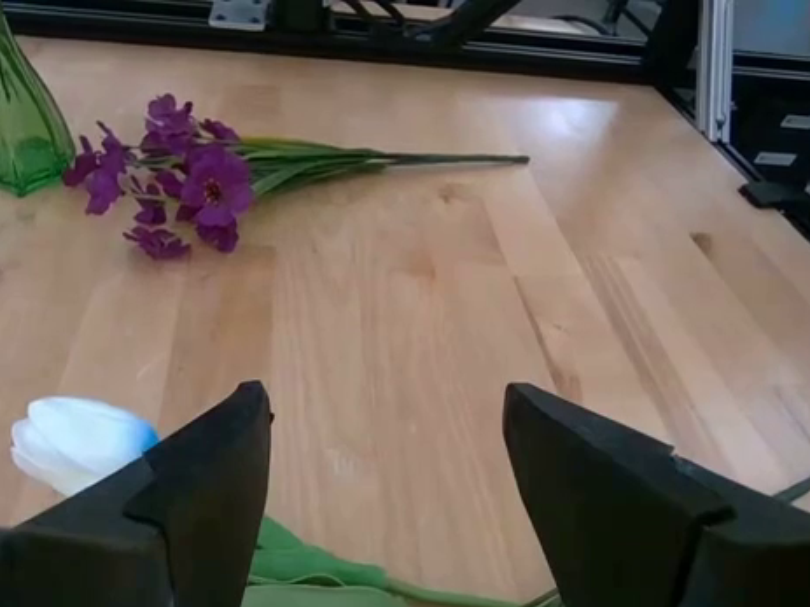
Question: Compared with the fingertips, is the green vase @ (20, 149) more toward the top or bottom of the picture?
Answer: Top

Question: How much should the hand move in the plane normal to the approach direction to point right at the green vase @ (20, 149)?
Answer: 0.200 meters left and 0.037 meters up

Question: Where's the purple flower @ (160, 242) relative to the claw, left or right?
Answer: Left

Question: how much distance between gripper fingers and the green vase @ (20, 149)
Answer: 0.324 meters

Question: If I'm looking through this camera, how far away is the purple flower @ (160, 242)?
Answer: 0.319 meters

